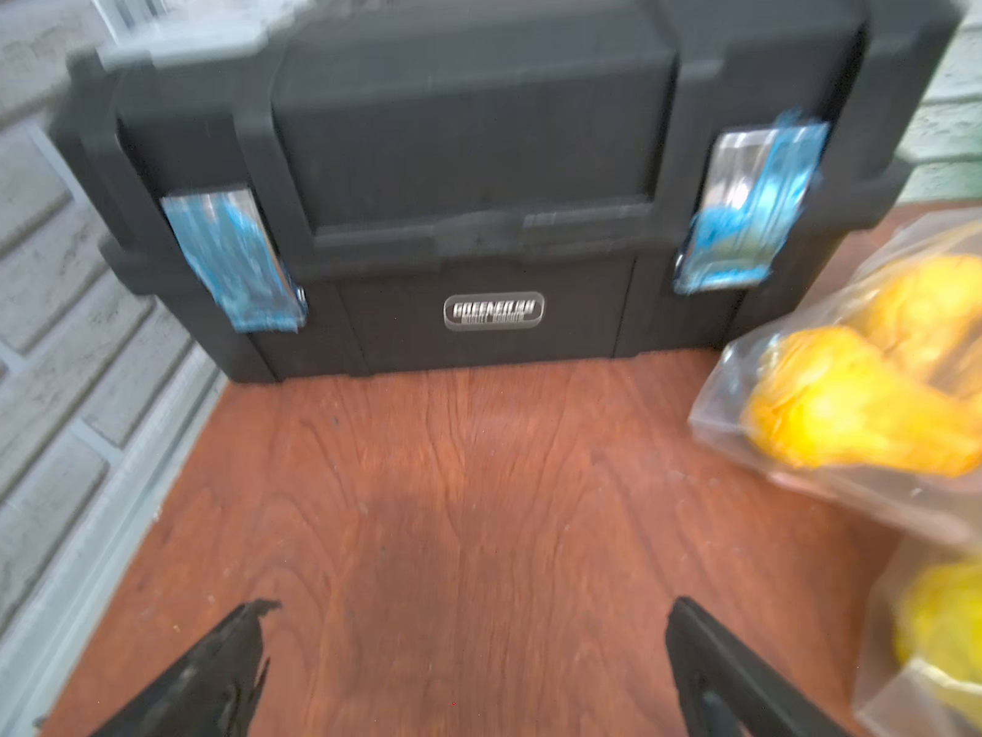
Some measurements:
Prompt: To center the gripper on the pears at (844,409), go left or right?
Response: Right.

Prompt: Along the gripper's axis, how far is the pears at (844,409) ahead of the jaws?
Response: 100 millimeters.

